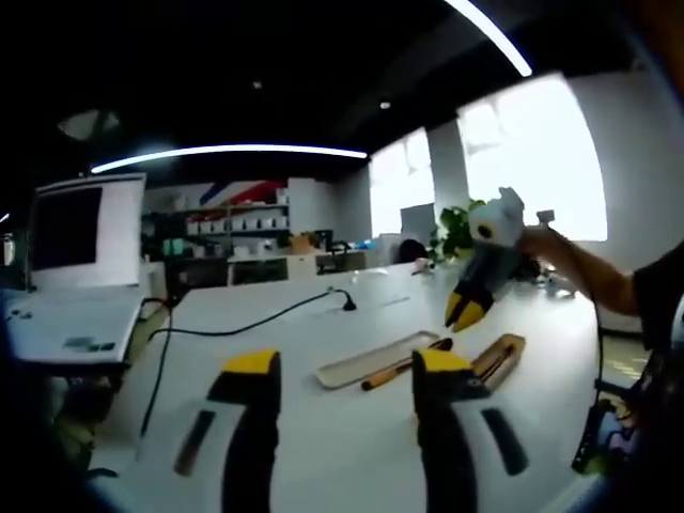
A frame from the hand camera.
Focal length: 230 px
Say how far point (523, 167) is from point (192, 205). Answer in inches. roughly 235.4 inches
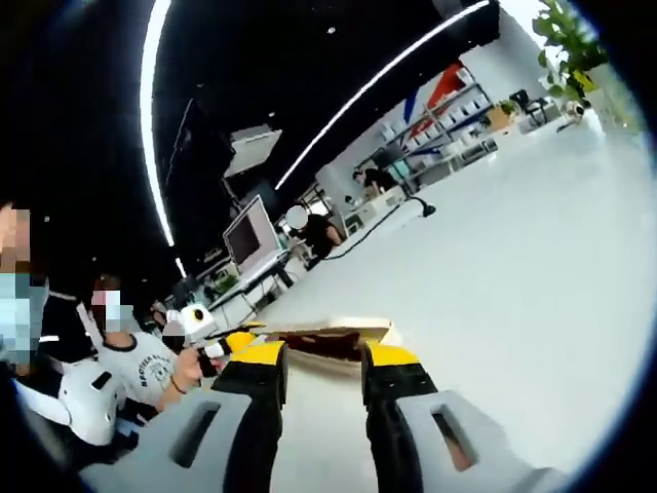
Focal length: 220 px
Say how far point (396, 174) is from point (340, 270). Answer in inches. roughly 145.9 inches
